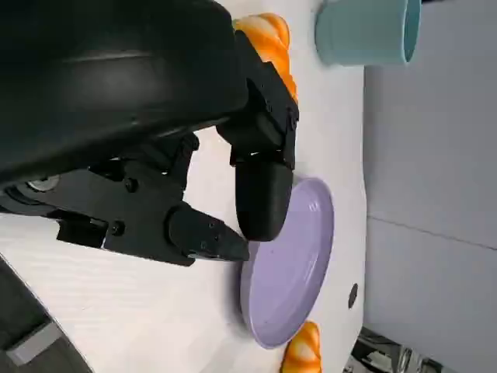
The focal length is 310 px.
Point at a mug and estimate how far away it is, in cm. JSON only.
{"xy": [358, 31], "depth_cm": 28.7}
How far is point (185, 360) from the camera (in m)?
0.26
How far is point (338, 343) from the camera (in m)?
0.60
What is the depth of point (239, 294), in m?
0.30
